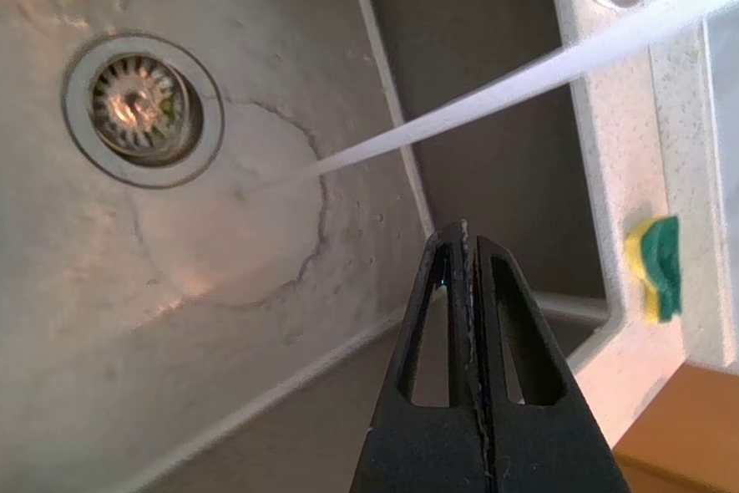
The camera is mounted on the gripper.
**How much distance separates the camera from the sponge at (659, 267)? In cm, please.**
around 48.8 centimeters

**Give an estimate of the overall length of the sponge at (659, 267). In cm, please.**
around 9.9 centimeters

